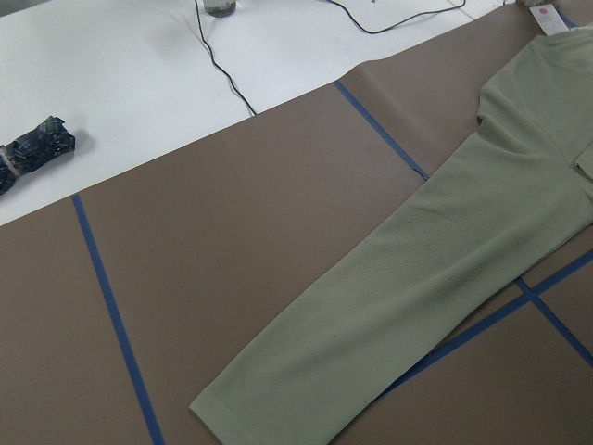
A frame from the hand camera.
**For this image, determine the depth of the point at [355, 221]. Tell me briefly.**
The point at [355, 221] sits 52.2 cm from the camera.

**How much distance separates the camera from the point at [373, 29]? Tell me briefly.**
From where the picture was taken, the point at [373, 29] is about 88.2 cm away.

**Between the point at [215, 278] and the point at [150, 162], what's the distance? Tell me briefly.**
Between the point at [215, 278] and the point at [150, 162], the distance is 20.2 cm.

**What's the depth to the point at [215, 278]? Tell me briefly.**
Looking through the camera, the point at [215, 278] is about 49.2 cm away.

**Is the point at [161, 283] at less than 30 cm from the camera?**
No.

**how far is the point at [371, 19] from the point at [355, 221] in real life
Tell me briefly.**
Measured point to point, the point at [355, 221] and the point at [371, 19] are 57.5 cm apart.

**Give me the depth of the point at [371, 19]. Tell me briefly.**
In camera coordinates, the point at [371, 19] has a depth of 89.9 cm.

